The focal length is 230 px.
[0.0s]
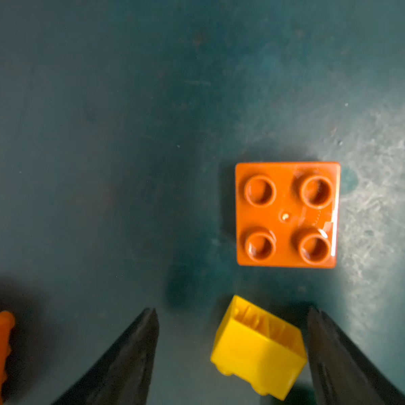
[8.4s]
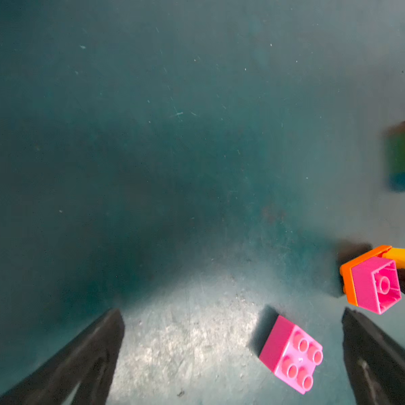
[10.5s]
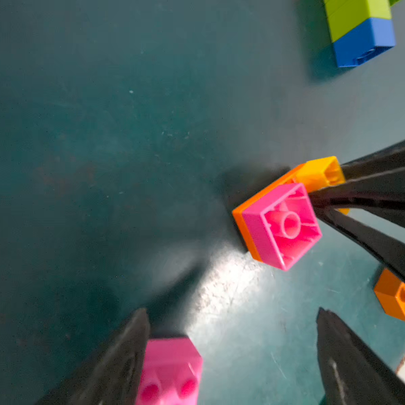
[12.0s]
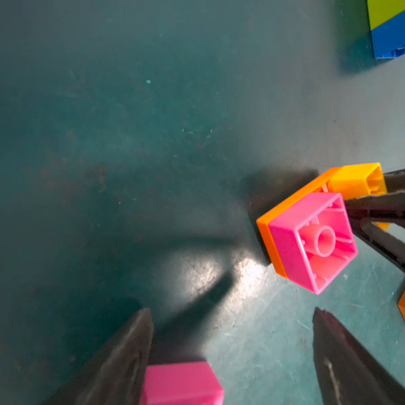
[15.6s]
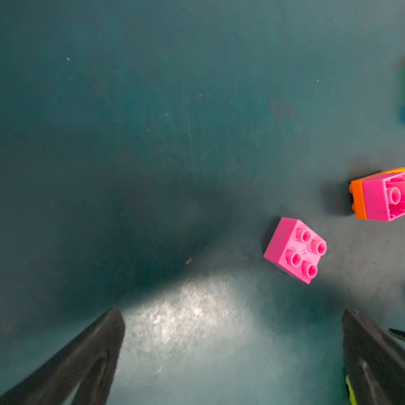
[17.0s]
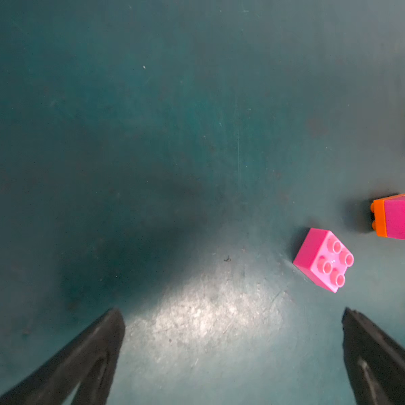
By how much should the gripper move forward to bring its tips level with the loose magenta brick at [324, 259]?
6.1 cm.
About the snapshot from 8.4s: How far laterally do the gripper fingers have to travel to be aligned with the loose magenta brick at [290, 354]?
3.7 cm right.
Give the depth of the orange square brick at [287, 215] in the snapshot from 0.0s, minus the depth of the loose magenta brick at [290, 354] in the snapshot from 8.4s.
-7.7 cm.
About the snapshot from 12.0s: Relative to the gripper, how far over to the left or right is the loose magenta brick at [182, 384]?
2.0 cm left.
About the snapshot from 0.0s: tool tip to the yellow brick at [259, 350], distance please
1.8 cm.
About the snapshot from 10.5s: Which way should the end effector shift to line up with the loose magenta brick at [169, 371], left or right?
Left.
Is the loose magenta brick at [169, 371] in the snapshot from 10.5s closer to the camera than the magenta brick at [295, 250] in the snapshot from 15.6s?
Yes.
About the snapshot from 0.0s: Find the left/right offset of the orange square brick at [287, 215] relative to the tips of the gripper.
1.6 cm right.
